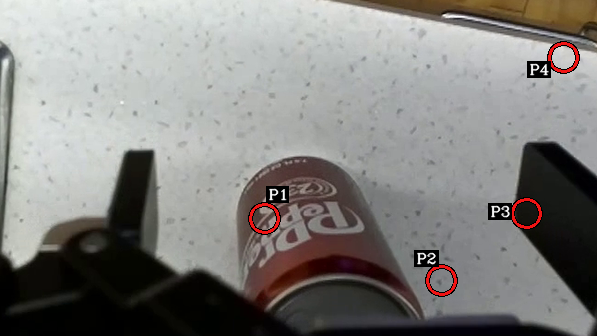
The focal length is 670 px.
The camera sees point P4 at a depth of 0.30 m.
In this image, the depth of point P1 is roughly 0.25 m.
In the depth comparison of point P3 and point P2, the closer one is point P3.
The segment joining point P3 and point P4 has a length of 0.15 m.
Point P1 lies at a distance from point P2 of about 0.11 m.
